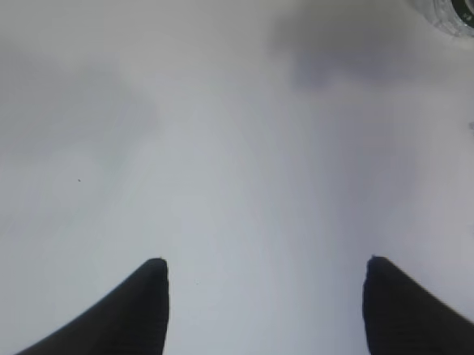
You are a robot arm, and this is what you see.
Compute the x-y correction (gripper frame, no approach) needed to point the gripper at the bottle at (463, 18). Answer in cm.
13.1 cm to the right, 7.8 cm up.
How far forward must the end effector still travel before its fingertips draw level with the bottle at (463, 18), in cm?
~18.5 cm.
